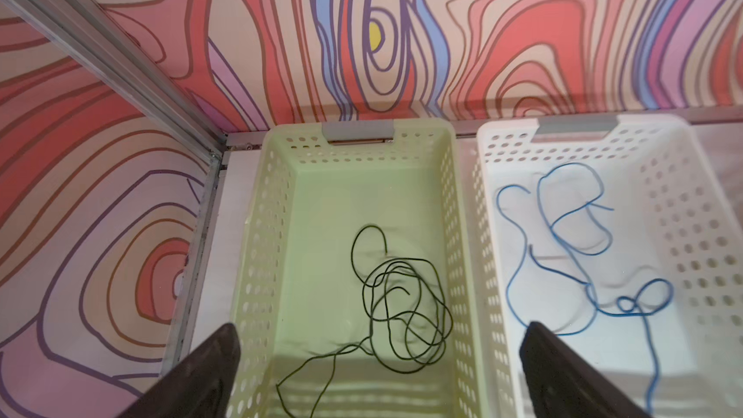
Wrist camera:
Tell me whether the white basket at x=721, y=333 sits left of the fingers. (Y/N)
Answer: N.
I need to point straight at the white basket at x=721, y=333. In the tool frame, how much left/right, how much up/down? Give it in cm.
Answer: 30 right, then 14 down
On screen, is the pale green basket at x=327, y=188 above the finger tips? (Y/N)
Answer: Y.
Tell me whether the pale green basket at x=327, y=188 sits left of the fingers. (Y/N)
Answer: Y.
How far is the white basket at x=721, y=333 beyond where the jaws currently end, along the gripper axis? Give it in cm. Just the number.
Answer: 11
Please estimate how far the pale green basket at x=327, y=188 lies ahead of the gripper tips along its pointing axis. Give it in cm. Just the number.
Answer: 27
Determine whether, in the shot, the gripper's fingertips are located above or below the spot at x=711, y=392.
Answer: Above.
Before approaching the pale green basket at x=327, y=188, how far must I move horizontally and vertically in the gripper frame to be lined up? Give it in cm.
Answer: 7 left, then 10 down
